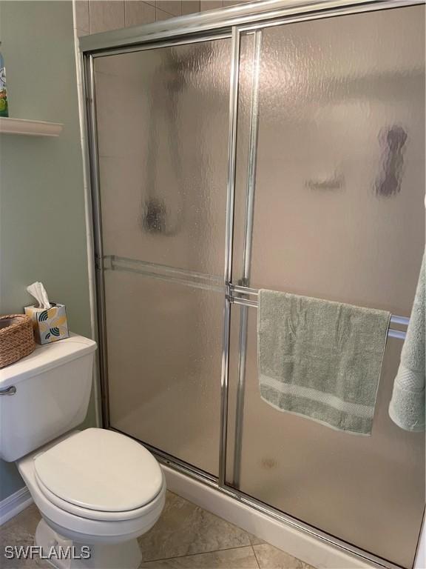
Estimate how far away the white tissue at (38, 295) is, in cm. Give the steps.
Opposite edges: (32, 283), (47, 309)
Actual size ≈ 11.7 cm
Apparent size = √((47 − 32)² + (309 − 283)²) = 30 px
Focal length ≈ 430 px
Depth = focal length × actual size ÷ apparent size = 430 × 11.7 ÷ 30 = 167.7 cm
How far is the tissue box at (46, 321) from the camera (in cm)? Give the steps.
Opposite edges: (25, 314), (65, 307)
Actual size ≈ 15.8 cm
Apparent size = √((65 − 25)² + (314 − 307)²) = 41 px
Depth = focal length × actual size ÷ apparent size = 430 × 15.8 ÷ 41 = 165.7 cm
